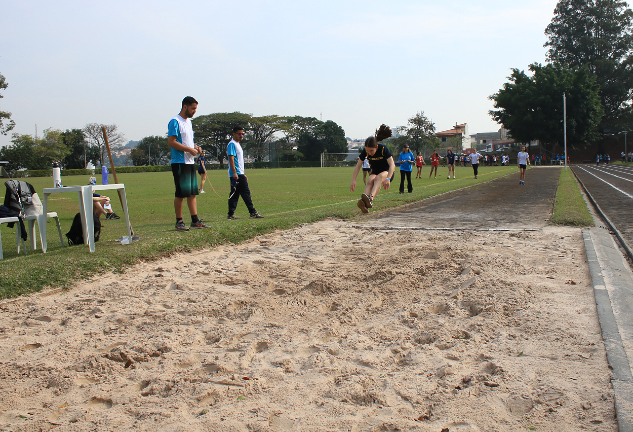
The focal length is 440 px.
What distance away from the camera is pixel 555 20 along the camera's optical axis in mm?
72938

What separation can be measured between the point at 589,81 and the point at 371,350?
68.6 metres

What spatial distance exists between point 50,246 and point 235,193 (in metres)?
3.47

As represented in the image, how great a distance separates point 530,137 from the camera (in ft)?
198

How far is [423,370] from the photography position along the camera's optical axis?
2857mm

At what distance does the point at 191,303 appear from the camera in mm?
4180

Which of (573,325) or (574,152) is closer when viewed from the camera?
(573,325)

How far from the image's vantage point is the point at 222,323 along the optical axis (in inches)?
149

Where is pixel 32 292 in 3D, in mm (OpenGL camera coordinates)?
(-2825, -757, -4367)

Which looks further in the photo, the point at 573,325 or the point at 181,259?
the point at 181,259

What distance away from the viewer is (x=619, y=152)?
70.3 metres

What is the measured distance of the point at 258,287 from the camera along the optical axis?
4.69m

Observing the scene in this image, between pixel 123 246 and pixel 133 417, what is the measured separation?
399 centimetres

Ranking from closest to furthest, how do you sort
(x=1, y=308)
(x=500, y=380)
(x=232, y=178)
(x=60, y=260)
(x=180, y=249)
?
(x=500, y=380), (x=1, y=308), (x=60, y=260), (x=180, y=249), (x=232, y=178)

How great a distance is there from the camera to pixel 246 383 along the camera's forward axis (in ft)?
9.00

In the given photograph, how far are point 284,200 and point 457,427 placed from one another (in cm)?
1210

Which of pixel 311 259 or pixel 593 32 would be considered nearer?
pixel 311 259

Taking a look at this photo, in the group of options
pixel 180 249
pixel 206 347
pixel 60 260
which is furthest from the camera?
pixel 180 249

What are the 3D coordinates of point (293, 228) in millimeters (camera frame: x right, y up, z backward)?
(-433, -233, -8258)

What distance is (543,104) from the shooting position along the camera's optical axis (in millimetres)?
58406

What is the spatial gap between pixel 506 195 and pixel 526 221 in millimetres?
6976

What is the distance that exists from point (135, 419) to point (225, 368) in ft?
2.15

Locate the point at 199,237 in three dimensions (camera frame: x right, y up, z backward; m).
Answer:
(-1.76, -0.33, -6.64)
